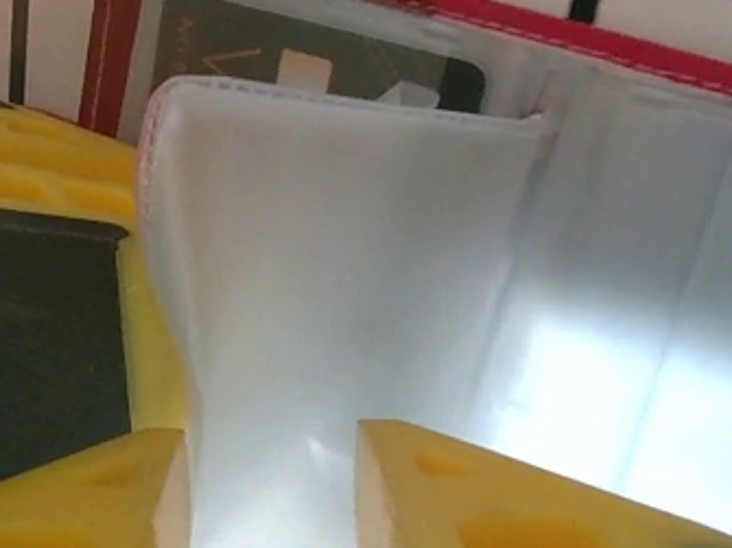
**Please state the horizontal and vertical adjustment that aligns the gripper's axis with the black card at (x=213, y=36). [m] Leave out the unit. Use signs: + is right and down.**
-0.009, -0.024

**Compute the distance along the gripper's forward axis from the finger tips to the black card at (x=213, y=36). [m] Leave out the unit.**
0.073

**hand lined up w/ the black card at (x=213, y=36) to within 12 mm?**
No

